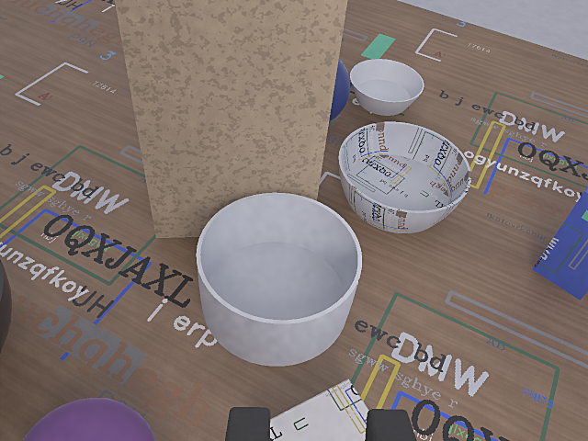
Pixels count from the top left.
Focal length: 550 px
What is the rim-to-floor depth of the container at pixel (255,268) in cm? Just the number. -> 4.1
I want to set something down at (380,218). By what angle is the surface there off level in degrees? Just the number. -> 73
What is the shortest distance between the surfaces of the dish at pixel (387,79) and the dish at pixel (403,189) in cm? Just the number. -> 3.8
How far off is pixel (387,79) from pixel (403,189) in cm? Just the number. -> 13.2
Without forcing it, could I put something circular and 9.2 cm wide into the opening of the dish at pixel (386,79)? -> No
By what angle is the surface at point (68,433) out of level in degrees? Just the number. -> 10
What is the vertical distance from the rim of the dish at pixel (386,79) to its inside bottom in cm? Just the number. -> 1.5
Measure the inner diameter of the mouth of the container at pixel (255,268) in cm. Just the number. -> 8.1
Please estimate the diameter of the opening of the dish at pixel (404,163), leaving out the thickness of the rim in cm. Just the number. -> 8.3
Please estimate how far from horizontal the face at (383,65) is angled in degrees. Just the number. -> 68
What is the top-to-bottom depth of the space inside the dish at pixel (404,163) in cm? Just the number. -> 2.4
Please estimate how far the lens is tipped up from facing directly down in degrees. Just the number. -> 42
